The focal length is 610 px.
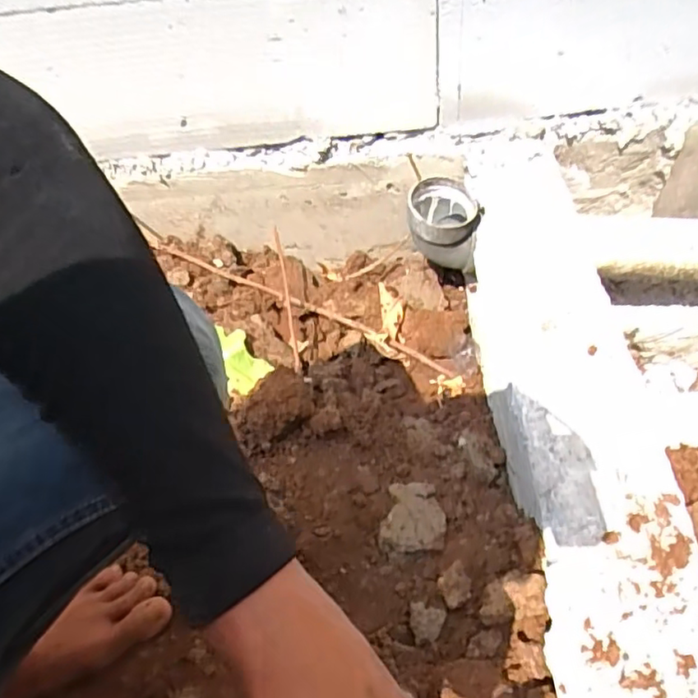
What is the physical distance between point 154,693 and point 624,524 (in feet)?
1.424

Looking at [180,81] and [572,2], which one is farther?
[180,81]

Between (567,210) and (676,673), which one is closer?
(676,673)

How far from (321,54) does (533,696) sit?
0.672 meters

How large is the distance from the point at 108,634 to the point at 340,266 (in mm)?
577

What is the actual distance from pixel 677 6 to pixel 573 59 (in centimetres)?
11.6

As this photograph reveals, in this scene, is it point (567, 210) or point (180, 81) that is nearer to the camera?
point (180, 81)

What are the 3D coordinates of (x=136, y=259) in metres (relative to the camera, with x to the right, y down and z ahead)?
(-0.087, -0.037, 0.256)

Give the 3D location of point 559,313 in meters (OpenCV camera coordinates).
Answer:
(0.314, -0.053, 0.883)

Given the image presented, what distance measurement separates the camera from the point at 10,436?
292 mm

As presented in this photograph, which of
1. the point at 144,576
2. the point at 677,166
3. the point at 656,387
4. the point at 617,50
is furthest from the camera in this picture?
the point at 656,387

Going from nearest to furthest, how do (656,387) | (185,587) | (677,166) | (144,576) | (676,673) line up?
(185,587) → (676,673) → (144,576) → (677,166) → (656,387)

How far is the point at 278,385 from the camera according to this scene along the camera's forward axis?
28.43 inches

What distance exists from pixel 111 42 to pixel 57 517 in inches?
22.01

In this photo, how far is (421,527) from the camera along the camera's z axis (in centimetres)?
64.8

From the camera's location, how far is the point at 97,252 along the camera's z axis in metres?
0.244

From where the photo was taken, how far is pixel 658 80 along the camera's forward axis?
0.707 m

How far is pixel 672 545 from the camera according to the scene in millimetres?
497

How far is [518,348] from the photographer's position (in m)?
0.907

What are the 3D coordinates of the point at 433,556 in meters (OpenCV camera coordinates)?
(0.090, 0.217, 0.639)

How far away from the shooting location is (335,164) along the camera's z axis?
0.796 metres

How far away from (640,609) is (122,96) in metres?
0.749

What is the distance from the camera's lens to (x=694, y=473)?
0.818 metres
